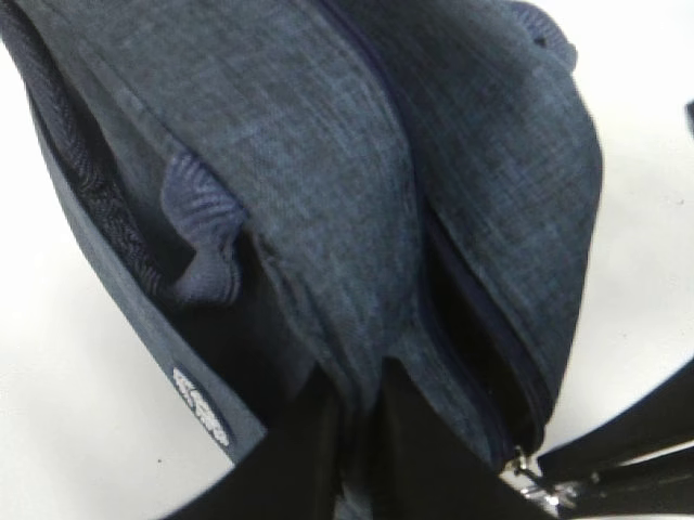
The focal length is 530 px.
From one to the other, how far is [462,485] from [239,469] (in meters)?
0.030

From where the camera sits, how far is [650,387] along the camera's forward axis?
0.263 m

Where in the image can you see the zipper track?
[477, 325]

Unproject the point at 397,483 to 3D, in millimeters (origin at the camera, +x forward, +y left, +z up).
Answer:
(71, -7, -32)

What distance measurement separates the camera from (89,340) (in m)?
0.303

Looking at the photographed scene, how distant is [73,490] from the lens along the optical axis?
0.881ft

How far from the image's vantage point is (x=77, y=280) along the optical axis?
12.63 inches

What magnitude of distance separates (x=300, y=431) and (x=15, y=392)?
0.279 m

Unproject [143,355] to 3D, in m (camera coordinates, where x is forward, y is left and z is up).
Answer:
(0.294, 0.112, -0.062)

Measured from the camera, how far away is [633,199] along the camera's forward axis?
30.7 cm

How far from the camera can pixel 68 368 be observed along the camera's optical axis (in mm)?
297

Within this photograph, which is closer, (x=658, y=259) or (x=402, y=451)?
(x=402, y=451)

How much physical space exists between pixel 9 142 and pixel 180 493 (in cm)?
27.1

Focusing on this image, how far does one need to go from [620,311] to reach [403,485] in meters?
0.250

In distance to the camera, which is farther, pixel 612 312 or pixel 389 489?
pixel 612 312

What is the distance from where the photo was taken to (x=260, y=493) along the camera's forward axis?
6.6 cm

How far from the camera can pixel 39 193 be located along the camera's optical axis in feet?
1.156
